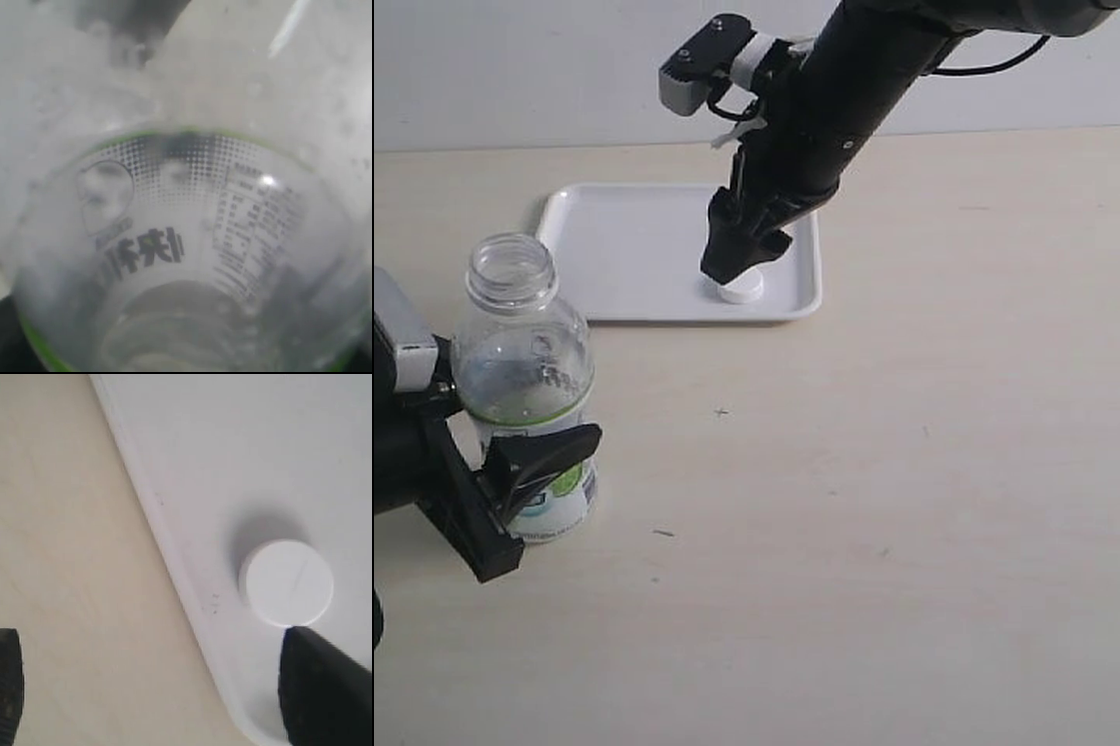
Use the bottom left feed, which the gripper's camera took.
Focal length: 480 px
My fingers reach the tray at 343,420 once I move 4 inches right, 2 inches up and 5 inches forward.
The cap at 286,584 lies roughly 4 inches from the fingertips.
